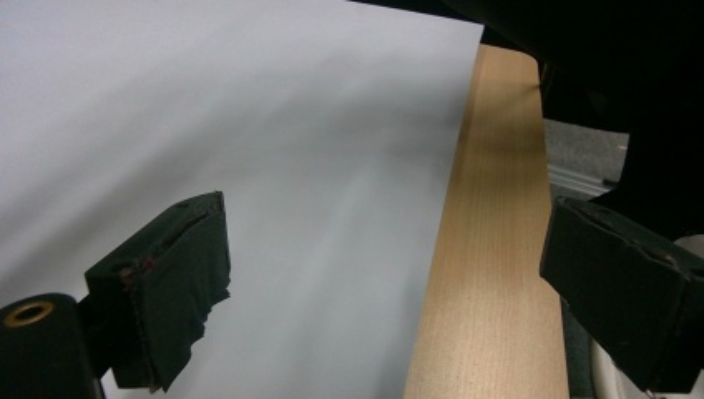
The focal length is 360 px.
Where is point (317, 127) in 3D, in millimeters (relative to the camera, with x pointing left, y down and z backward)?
(25, -53, -263)

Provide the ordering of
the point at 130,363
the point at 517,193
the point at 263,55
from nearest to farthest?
the point at 130,363
the point at 517,193
the point at 263,55

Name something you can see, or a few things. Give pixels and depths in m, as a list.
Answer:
- white mat [274,167]: 0.228 m

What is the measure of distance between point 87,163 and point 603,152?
1616 mm

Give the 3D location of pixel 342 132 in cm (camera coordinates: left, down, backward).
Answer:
(0.7, -4.9, -26.1)

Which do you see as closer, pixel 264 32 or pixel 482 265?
pixel 482 265

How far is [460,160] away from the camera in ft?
0.93

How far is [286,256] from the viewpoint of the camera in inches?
7.20

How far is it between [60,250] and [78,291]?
0.03 m

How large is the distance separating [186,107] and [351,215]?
0.518 feet

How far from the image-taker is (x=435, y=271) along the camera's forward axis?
20.7cm

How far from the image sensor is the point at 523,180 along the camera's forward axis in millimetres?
272

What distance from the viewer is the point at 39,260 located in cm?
16.9

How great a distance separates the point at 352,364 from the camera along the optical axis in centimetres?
14.9

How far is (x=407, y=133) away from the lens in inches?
10.52

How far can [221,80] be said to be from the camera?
29.9cm

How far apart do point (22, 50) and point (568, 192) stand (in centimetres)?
133.9

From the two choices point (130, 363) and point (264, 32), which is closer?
point (130, 363)
